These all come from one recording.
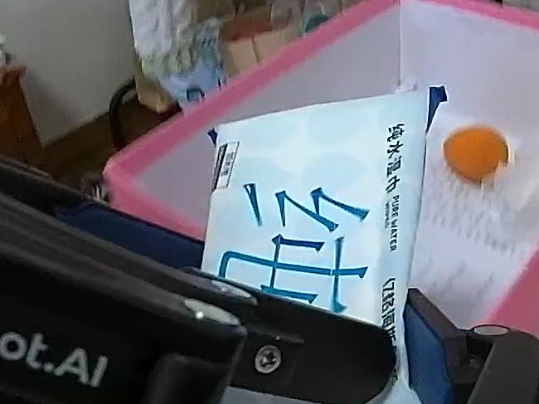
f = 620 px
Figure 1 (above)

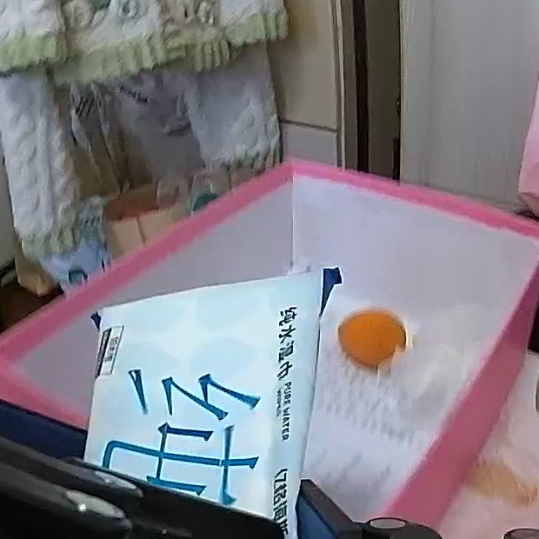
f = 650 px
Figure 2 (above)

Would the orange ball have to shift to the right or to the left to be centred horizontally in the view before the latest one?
left
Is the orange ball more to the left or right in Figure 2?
right
